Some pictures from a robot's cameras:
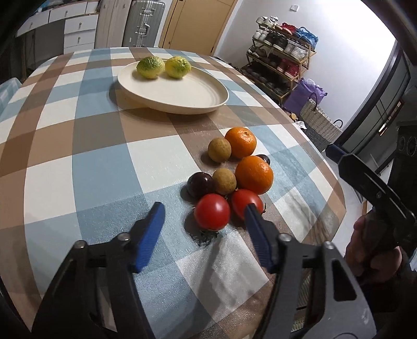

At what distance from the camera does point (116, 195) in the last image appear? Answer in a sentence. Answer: Point (116, 195) in the last image has a depth from the camera of 12.5 centimetres.
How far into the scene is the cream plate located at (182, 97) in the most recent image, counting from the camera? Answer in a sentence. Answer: The distance from the camera to the cream plate located at (182, 97) in the most recent image is 25.7 centimetres.
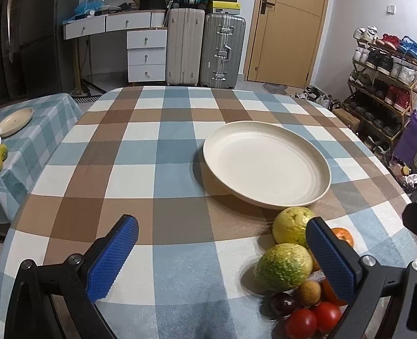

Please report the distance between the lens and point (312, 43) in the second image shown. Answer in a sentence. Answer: The distance between the camera and point (312, 43) in the second image shown comes out to 190.9 centimetres.
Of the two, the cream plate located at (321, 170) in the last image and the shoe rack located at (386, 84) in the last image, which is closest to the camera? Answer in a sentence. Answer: Comparing the cream plate located at (321, 170) in the last image with the shoe rack located at (386, 84) in the last image, the nearer to the camera is the cream plate.
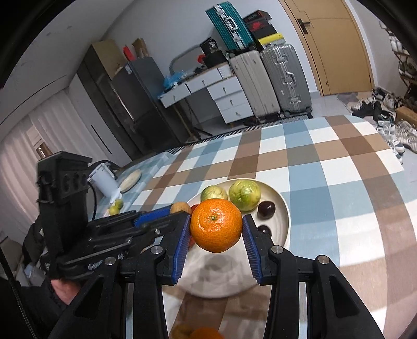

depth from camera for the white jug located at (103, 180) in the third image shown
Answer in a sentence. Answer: The white jug located at (103, 180) in the third image shown appears at a camera distance of 94.1 centimetres.
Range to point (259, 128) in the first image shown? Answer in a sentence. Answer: The distance from the camera to point (259, 128) in the first image shown is 28.4 centimetres.
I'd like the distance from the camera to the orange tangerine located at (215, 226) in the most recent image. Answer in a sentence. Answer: The distance between the lens and the orange tangerine located at (215, 226) in the most recent image is 11.1 centimetres.
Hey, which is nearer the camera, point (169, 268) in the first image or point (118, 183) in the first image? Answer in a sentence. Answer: Point (169, 268) in the first image and point (118, 183) in the first image differ in depth, and the closer of them is point (169, 268) in the first image.
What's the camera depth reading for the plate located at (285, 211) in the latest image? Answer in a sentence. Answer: The camera is separated from the plate located at (285, 211) in the latest image by 19.0 centimetres.
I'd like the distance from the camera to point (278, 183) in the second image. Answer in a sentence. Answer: The estimated depth of point (278, 183) in the second image from the camera is 27.6 centimetres.
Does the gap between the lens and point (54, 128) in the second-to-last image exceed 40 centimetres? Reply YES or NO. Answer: YES
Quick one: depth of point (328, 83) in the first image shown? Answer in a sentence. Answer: In camera coordinates, point (328, 83) in the first image shown has a depth of 110.2 centimetres.
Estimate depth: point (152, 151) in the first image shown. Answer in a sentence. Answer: Point (152, 151) in the first image shown sits 16.8 centimetres from the camera.
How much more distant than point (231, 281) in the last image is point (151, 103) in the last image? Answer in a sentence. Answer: How much farther point (151, 103) in the last image is than point (231, 281) in the last image from the camera: 160.6 centimetres.
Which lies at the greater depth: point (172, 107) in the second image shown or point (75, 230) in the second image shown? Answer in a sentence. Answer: Out of point (172, 107) in the second image shown and point (75, 230) in the second image shown, the one further from the camera is point (172, 107) in the second image shown.
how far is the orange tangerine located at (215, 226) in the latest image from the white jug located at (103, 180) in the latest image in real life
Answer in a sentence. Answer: The orange tangerine located at (215, 226) in the latest image lies at a distance from the white jug located at (103, 180) in the latest image of about 115.7 centimetres.
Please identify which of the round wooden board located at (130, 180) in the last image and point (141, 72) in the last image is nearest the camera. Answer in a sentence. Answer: Of the round wooden board located at (130, 180) in the last image and point (141, 72) in the last image, the one in front from the camera's view is the round wooden board located at (130, 180) in the last image.
